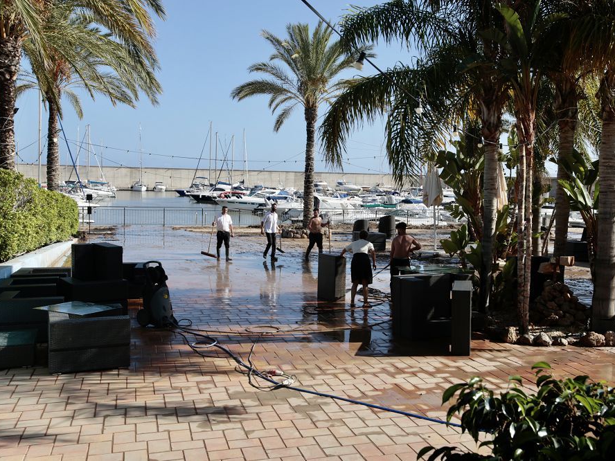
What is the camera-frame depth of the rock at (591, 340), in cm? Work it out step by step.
Opposite edges: (580, 339), (605, 339)
Real span across the line of sight: about 34.7 cm
Span in pixels = 605 - 580 = 25 px
Focal length: about 640 px
Distance from the camera = focal length * real span / span in pixels = 640 * 34.7 / 25 = 888.3 cm
